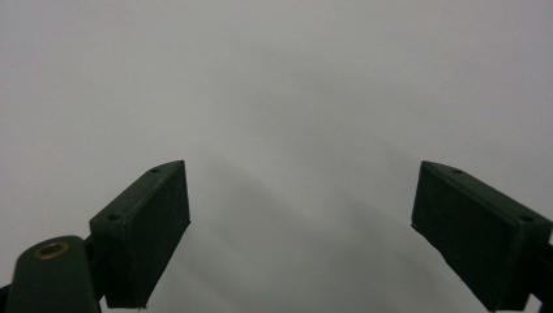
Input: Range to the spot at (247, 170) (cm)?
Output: 13 cm.
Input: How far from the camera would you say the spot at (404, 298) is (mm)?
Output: 118 mm.
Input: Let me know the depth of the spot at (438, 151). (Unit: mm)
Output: 144 mm.
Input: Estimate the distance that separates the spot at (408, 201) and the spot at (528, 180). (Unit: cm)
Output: 7 cm.
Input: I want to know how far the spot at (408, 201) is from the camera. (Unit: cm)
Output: 13 cm.
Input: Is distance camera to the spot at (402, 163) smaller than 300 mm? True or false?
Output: True.
